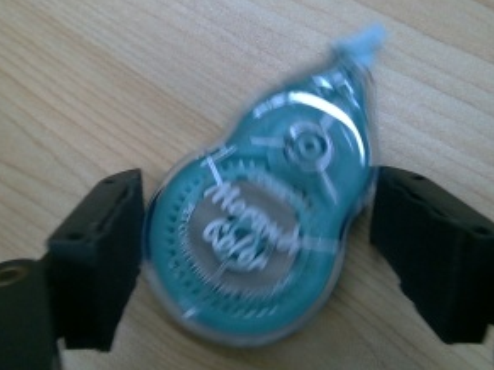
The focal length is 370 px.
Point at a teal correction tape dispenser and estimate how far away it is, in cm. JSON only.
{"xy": [255, 204], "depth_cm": 8.1}
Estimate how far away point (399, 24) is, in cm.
11.5
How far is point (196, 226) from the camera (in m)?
0.081
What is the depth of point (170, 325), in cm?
10.2
